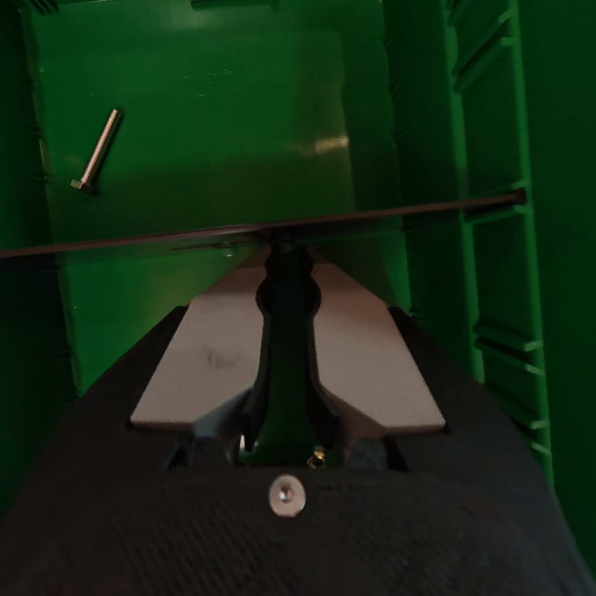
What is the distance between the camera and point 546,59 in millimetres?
77

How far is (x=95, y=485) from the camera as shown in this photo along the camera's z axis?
0.183 feet

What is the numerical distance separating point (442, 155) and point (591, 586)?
121mm

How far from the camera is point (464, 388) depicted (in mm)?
74

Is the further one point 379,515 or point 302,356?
point 302,356

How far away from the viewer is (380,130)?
15.6cm

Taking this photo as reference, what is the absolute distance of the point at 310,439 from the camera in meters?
0.175

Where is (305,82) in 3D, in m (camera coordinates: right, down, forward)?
(0.004, -0.110, 0.152)

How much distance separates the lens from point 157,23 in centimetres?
14.7

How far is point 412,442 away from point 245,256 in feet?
0.397

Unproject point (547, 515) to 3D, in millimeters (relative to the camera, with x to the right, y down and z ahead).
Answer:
(41, 35, 55)

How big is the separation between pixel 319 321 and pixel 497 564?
58 millimetres

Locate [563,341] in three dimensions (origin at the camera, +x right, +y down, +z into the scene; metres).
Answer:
(0.070, 0.011, 0.086)

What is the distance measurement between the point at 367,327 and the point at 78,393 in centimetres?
16.5

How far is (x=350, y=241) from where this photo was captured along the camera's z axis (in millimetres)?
162

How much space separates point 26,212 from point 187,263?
0.078 metres

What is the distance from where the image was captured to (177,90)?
0.497ft

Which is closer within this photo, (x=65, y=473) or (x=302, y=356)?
(x=65, y=473)

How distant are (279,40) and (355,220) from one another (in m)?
0.127

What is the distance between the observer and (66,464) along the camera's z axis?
0.192 feet

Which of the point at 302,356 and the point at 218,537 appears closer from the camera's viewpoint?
the point at 218,537
